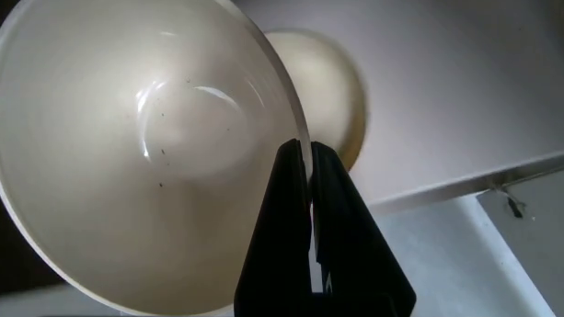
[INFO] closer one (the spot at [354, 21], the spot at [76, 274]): the spot at [76, 274]
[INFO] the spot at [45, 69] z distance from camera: 0.16 m
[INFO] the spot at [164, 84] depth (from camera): 0.19 m
